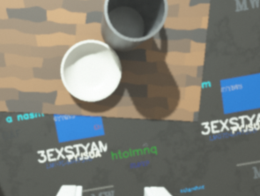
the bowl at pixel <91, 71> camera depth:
0.378 m.
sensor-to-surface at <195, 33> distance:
0.402 m.
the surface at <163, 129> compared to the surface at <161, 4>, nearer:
The surface at <161, 4>.
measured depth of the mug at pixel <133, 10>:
0.380 m.
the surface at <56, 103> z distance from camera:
0.377 m.
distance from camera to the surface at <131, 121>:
0.399 m.
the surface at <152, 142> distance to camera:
0.407 m.
